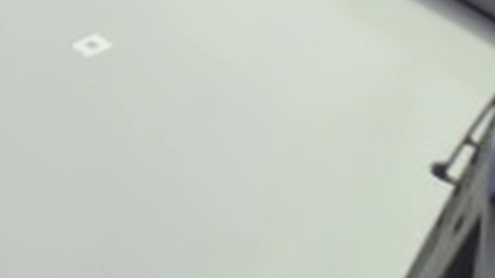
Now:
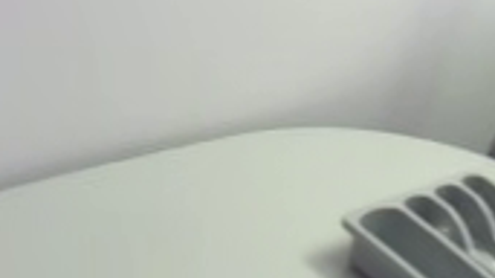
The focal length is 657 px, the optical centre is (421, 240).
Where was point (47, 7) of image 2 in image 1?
out of view
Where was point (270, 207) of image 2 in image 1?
out of view
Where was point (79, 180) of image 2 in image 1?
out of view
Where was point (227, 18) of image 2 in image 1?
out of view
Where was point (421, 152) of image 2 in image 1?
out of view
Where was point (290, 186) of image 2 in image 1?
out of view
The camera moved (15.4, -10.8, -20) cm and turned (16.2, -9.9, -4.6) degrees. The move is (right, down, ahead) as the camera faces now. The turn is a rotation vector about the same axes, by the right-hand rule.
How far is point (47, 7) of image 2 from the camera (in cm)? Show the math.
Same point in image 1: out of view, so can't triangulate
Depth ~ 56.7 cm
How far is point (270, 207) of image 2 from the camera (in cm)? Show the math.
Same point in image 1: out of view, so can't triangulate
Depth ~ 78.4 cm
